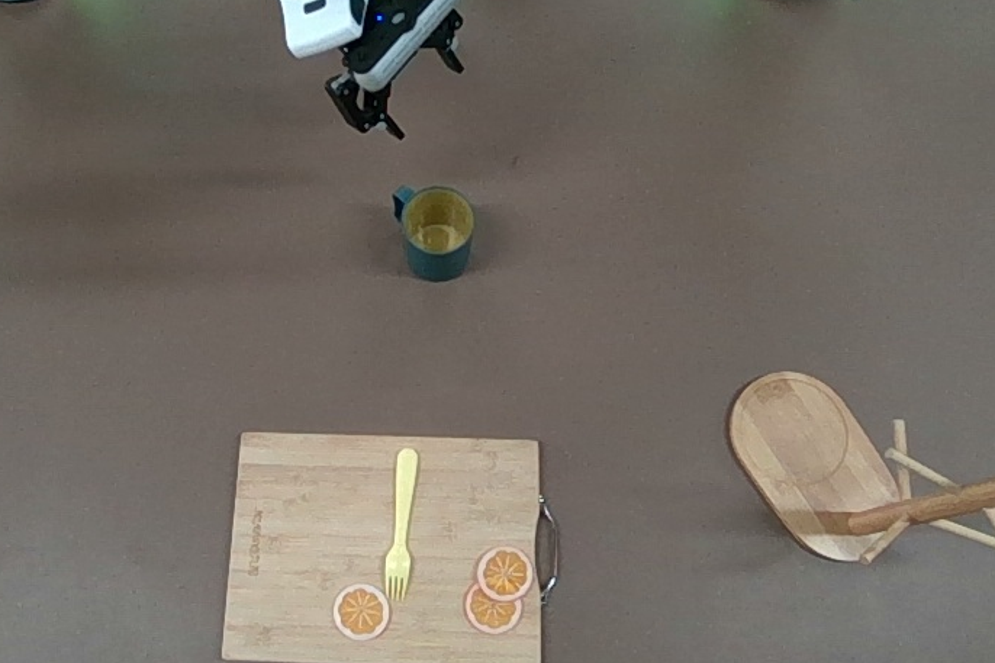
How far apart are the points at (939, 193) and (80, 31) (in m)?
1.114
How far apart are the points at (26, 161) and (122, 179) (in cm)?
12.7
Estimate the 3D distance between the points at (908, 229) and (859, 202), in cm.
6.5
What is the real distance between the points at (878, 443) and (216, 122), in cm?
86.6
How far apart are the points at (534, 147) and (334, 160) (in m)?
0.252
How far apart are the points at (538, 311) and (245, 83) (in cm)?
47.9
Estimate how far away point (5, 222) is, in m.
1.180
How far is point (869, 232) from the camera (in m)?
1.155
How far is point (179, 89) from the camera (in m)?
1.240
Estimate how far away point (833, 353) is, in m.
1.099
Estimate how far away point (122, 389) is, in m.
1.102
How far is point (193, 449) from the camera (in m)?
1.076
